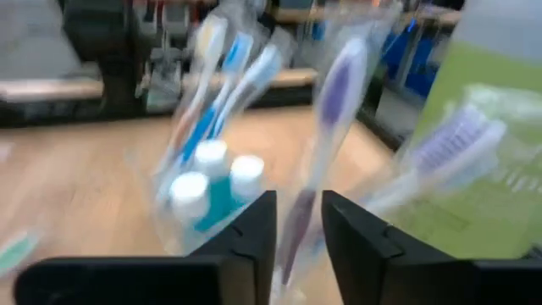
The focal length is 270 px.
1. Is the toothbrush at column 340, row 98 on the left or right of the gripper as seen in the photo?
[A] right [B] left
[A] right
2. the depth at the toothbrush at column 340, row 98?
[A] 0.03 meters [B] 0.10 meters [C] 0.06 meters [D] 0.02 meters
[B] 0.10 meters
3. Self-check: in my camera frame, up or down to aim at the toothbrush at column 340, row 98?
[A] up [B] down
[A] up
